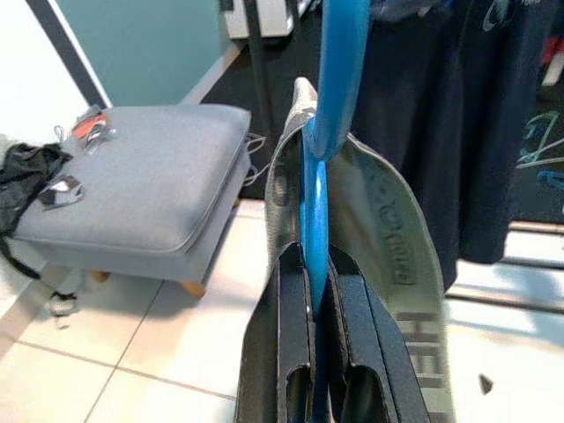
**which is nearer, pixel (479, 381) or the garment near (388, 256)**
the garment near (388, 256)

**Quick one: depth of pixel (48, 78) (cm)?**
101.8 cm

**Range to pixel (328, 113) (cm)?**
7.4 cm

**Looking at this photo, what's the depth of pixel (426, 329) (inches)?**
4.9 in

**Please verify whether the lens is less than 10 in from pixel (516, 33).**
no

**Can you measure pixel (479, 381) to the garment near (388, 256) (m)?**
0.837 m

